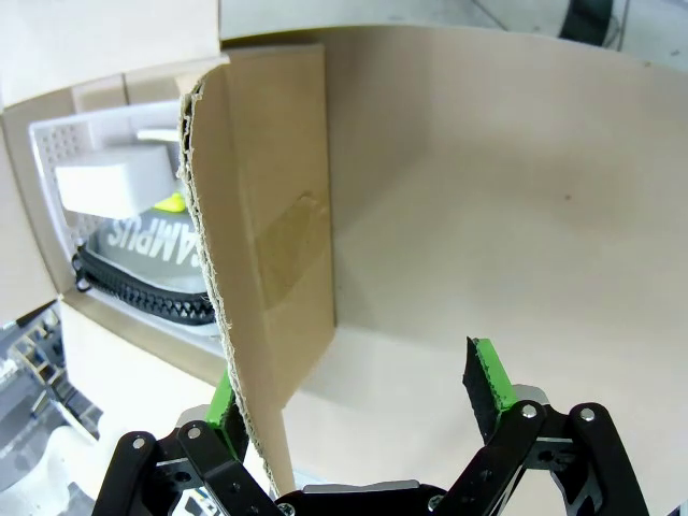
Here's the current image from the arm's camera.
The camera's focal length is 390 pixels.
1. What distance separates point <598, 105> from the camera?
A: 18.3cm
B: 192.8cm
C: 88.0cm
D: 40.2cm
A
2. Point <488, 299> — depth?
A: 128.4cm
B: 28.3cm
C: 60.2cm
B
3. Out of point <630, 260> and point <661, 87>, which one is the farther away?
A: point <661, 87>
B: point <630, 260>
B
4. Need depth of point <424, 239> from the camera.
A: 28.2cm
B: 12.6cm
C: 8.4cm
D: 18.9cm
A
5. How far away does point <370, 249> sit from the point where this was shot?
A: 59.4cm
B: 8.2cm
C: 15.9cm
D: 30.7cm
D
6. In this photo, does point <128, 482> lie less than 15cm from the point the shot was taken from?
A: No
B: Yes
B
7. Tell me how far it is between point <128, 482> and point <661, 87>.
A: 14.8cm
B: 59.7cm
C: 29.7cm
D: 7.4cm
C
